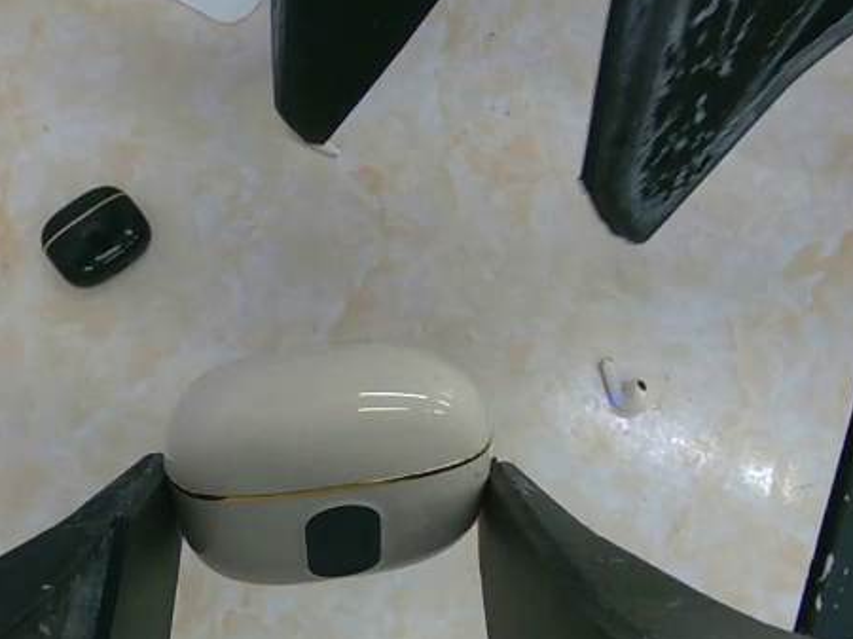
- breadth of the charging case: 50 mm
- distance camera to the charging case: 121 mm
